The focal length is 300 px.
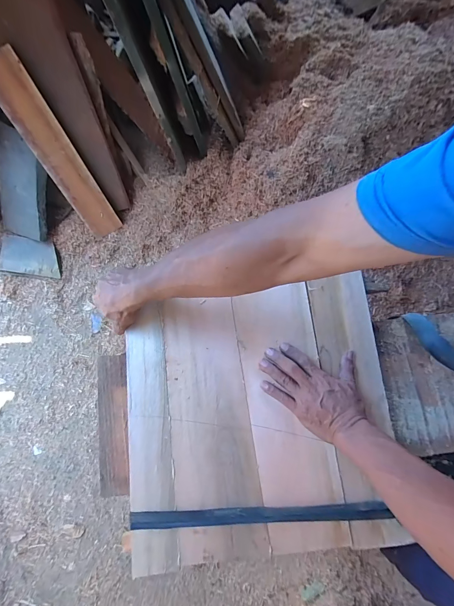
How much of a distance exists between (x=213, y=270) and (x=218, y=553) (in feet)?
1.32

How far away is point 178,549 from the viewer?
0.39 m

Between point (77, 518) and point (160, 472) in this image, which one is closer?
point (160, 472)

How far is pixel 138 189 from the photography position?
3.686 feet

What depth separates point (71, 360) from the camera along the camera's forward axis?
3.216ft

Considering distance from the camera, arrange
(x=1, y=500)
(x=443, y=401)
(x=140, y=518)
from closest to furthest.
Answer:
(x=140, y=518) < (x=443, y=401) < (x=1, y=500)

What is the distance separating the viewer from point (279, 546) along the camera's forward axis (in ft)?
1.33

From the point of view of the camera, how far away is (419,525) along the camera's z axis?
0.28m

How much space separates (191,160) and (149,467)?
922 millimetres

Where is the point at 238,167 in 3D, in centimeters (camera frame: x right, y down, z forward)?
(3.0, -42.0, 100.6)

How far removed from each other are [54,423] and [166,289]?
831 millimetres

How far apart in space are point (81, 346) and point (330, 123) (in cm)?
102.9

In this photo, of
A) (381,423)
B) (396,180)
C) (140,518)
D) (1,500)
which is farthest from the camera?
(1,500)

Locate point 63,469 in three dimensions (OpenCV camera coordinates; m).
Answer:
(-0.524, 0.534, 0.868)

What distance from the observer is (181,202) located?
107.5 centimetres

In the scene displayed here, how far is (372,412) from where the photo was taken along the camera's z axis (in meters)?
0.48

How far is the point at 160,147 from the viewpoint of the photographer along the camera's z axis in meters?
1.16

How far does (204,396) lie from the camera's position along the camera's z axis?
0.47 m

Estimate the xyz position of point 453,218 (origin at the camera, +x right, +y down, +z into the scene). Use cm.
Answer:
(14.0, -5.0, 20.5)

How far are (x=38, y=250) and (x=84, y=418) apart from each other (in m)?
0.62

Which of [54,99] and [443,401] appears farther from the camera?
[54,99]

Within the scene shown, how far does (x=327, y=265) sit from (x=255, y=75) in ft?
3.43
